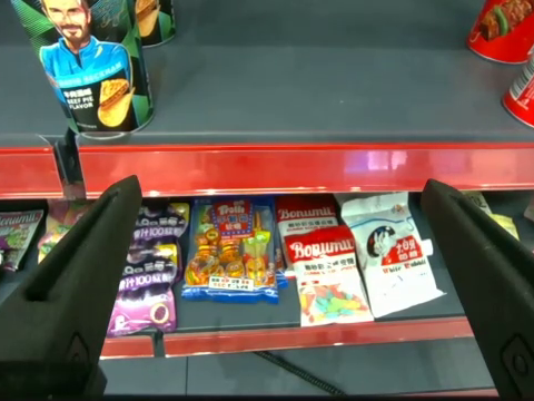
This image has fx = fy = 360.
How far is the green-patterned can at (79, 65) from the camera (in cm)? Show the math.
Actual size ≈ 6.2 cm
Edges: (46, 72), (142, 53)
Size in the image = √((142 - 46)² + (72 - 53)²) = 98 px
Distance = focal length × actual size / size in the image = 360 × 6.2 / 98 = 22.8 cm
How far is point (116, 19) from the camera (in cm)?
21.6
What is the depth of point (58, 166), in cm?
27.2
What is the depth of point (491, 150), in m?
0.29
